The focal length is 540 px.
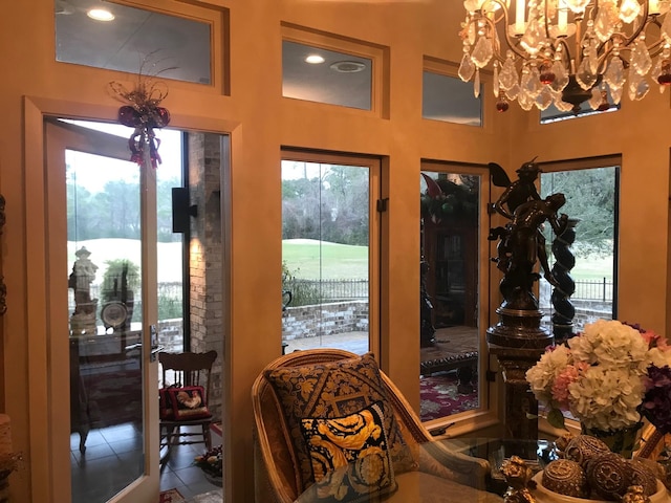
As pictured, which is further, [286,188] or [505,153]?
[505,153]

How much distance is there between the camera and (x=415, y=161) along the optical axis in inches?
136

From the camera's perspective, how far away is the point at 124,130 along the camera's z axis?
2793mm

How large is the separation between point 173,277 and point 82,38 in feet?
10.2

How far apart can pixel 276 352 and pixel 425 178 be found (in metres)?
1.57

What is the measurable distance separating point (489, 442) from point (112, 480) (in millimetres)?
1910

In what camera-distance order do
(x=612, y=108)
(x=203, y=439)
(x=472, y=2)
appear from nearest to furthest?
(x=472, y=2) → (x=612, y=108) → (x=203, y=439)

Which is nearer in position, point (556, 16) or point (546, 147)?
point (556, 16)

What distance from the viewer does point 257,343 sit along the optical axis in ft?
9.41

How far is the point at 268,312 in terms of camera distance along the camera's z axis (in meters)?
2.91

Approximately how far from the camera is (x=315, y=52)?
313 cm

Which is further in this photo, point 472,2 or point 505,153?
point 505,153

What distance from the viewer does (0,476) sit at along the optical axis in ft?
6.79

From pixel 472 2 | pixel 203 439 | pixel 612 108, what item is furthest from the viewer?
pixel 203 439

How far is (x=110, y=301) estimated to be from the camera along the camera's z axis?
2.82 m

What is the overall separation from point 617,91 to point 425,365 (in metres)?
2.16

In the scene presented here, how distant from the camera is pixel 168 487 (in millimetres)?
3555

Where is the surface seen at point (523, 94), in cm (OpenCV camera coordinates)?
(81, -67, 234)

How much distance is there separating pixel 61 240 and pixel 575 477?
7.40 ft

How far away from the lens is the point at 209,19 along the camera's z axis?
9.05ft

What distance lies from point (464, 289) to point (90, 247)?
2.49 metres

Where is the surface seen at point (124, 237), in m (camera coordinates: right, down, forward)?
(-1.11, -0.07, 2.87)

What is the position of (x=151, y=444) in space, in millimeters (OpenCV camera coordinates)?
(-1014, 1066, 2998)
